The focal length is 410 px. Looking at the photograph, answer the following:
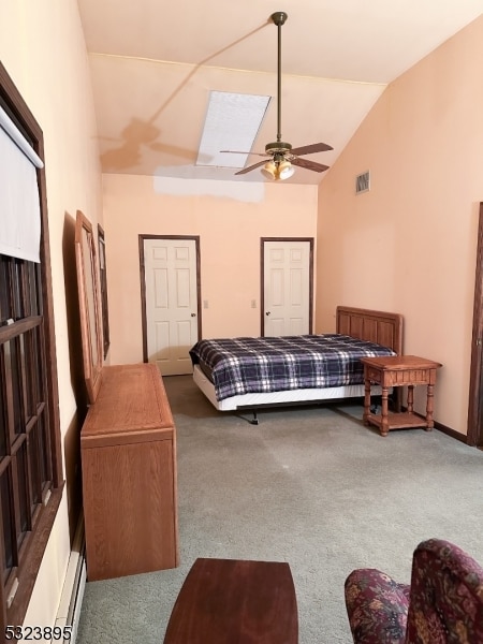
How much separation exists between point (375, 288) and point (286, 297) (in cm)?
199

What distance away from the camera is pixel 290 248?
21.9 feet

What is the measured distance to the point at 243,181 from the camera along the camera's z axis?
6.39m

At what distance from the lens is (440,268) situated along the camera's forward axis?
3875 mm

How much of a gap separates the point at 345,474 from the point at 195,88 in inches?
166

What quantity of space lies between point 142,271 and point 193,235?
956 mm

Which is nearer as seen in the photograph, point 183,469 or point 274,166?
point 183,469

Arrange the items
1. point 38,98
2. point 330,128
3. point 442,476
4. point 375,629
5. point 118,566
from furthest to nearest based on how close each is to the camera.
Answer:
point 330,128, point 442,476, point 118,566, point 38,98, point 375,629

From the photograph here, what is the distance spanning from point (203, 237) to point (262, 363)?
2.88 meters

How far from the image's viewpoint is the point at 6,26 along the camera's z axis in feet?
3.99

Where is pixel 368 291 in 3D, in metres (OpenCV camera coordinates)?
(1.61, -0.39, 5.14)

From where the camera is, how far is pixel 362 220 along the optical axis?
5.26 metres

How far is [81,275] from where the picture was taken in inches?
88.4

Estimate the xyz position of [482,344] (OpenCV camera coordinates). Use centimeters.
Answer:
(205, 19, 347)

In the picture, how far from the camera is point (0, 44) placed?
1146 millimetres

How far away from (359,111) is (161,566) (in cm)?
523

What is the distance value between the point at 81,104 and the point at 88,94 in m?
0.78

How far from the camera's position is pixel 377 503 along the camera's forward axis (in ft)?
8.66

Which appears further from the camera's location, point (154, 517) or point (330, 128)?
point (330, 128)

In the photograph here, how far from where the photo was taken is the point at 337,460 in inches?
129

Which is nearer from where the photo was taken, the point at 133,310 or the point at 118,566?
the point at 118,566

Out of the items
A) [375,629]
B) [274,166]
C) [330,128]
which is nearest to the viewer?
[375,629]

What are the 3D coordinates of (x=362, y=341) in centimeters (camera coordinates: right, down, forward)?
(149, 25, 503)
